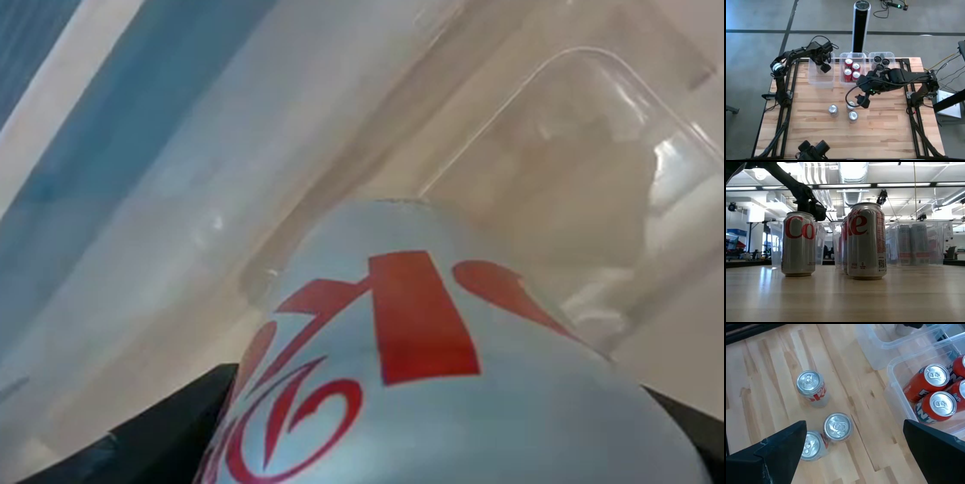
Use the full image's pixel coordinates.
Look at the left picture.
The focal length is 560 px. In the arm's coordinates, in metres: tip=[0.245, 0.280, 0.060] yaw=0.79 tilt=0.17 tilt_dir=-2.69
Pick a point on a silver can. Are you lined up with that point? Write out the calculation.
Silver can: pixel (445, 427)
Spot straight below the gripper: (433, 293)
Error right in the picture ~ 0.006 m
Error up in the picture ~ 0.019 m (measured in the arm's xy plane; from this camera angle, the point appears below the landing spot)
Picture right, in the arm's axes = (cos(yaw), sin(yaw)) = (cos(0.79), sin(0.79)) = (0.704, 0.710)
Picture up, in the arm's axes = (-sin(yaw), cos(yaw)) = (-0.710, 0.704)
Move = error right * picture right + error up * picture up = 0.006 * (0.704, 0.710) + 0.019 * (-0.710, 0.704) = (-0.009, 0.018) m
Target = tip + move = (0.245, 0.280) + (-0.009, 0.018) = (0.236, 0.298) m
Distance to move = sqrt((-0.009)**2 + 0.018**2) = 0.02012 m
Lined up (within 0.02 m)? 0.02012 >= 0.02, so no
